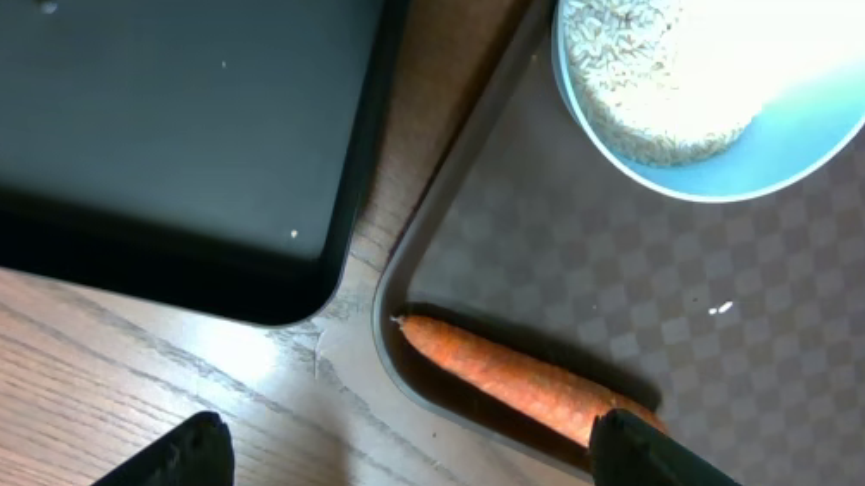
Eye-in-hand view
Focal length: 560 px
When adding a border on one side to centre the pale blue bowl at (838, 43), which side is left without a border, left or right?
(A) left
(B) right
(A)
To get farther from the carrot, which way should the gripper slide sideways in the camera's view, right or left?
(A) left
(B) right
(A)
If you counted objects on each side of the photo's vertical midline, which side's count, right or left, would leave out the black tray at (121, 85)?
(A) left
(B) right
(B)
